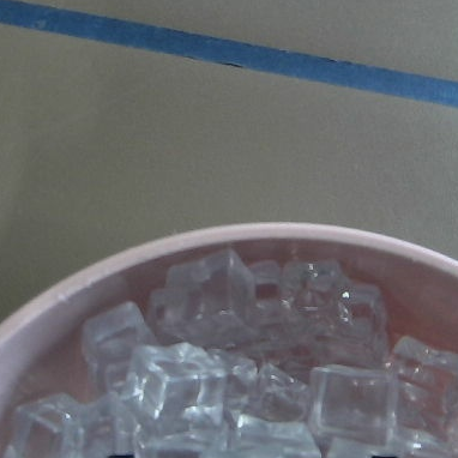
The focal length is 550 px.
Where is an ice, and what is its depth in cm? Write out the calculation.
Pixel: (115, 330)
Edges: (88, 362), (150, 331)
Apparent span = sqrt((150 - 88)**2 + (362 - 331)**2) = 69 px
True span ~ 2.4 cm
Distance from the camera = focal length * true span / apparent span = 550 * 2.4 / 69 = 19.1 cm
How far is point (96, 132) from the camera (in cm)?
22.4
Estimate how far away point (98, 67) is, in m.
0.223
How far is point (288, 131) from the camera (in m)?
0.226
